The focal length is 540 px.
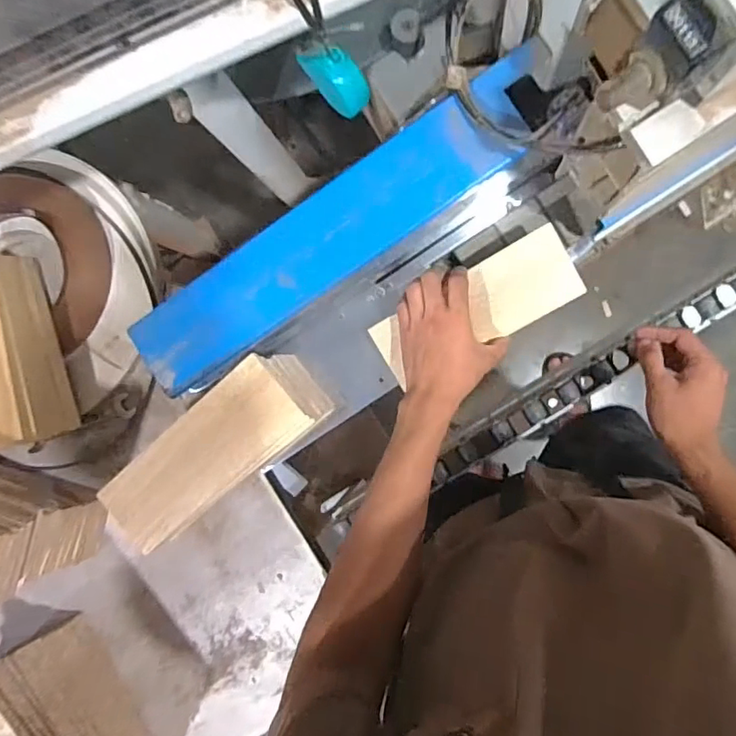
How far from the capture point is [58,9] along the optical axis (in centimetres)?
39.4

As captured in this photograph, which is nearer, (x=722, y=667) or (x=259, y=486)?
(x=722, y=667)

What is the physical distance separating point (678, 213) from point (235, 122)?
1.310m

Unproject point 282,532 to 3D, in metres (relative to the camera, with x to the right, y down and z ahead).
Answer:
(-0.117, 0.230, 0.761)

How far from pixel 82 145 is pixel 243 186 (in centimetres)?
41.2

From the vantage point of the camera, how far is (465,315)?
0.595 metres

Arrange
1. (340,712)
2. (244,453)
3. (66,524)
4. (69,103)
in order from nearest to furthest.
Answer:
(340,712)
(69,103)
(244,453)
(66,524)

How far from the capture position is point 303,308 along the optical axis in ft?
2.174

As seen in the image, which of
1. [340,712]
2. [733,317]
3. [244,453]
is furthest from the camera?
[733,317]

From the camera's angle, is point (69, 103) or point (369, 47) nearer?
point (69, 103)

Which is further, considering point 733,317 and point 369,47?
point 733,317

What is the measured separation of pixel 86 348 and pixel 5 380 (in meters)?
0.115

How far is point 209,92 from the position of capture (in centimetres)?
60.6

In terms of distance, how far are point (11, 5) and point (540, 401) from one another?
62.8 cm

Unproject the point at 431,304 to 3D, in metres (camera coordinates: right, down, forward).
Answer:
(0.073, -0.071, 0.603)

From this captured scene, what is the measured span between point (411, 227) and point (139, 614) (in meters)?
0.668

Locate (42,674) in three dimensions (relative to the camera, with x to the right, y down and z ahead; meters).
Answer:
(-0.406, 0.387, 0.707)

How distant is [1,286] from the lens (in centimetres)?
71.2

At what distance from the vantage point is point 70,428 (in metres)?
0.775

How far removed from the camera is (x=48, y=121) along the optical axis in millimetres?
484

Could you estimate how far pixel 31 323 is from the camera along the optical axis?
2.447 feet

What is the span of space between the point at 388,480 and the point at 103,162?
141.7 centimetres

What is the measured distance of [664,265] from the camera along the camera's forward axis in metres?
1.555
